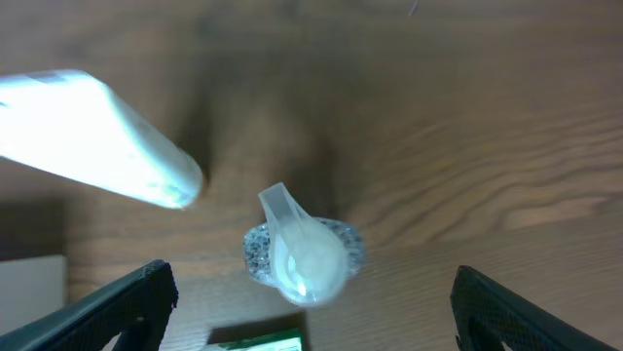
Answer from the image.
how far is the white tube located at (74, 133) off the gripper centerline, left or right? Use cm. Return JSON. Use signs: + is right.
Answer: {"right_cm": -9.5}
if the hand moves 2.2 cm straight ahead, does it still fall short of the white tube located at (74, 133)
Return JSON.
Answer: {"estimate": true}
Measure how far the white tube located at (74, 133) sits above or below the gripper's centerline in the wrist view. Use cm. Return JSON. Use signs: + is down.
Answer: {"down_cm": -3.3}
